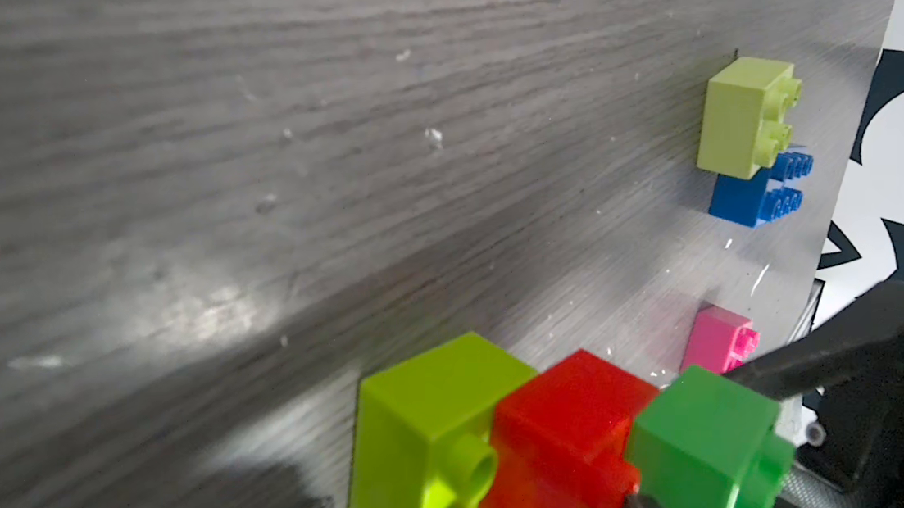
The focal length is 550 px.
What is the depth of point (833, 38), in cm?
33.3
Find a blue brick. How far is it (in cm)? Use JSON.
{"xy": [755, 202], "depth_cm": 21.7}
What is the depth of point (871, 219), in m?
0.595
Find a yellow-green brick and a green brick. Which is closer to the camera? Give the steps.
Yellow-green brick: at (755, 89), depth ≈ 17.9 cm
Green brick: at (427, 407), depth ≈ 9.4 cm
Comparison: 9.4 < 17.9
Closer to the camera: green brick
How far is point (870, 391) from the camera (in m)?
0.145
